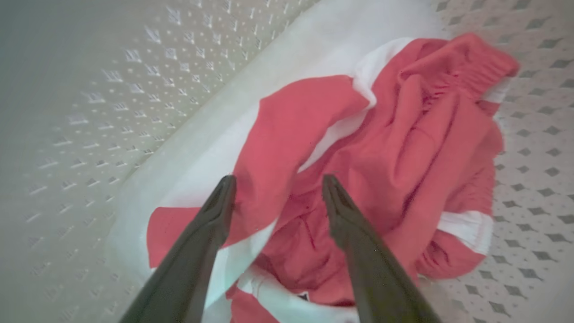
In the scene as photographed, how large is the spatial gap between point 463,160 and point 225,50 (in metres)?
0.143

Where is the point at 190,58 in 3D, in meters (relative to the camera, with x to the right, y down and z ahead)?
(-0.050, -0.050, 0.115)

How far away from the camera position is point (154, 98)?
11.7 cm

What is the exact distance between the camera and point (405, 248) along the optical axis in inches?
4.22

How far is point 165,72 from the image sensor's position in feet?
0.362

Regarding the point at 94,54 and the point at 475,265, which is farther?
the point at 475,265

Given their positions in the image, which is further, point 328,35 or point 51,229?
point 328,35

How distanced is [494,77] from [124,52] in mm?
193

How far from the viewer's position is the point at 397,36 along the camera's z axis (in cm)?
15.0

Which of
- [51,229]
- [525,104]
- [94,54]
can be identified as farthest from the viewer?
[525,104]

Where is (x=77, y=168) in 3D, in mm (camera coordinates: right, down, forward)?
(-102, 7, 104)

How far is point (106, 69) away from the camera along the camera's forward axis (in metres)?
0.086

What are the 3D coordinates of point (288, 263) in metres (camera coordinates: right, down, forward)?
(0.002, 0.064, 0.127)

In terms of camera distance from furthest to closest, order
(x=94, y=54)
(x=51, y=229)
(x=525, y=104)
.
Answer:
(x=525, y=104) > (x=51, y=229) > (x=94, y=54)

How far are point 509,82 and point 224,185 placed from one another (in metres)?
0.181

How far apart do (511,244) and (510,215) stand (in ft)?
0.066

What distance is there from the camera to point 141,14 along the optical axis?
0.265ft

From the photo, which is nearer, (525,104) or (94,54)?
(94,54)

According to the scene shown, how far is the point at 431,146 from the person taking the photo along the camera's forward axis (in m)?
0.109

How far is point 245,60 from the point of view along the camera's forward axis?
14.6 cm

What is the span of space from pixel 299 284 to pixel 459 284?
0.103 m

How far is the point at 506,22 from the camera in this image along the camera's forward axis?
0.113 metres

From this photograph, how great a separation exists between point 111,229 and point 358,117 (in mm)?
172
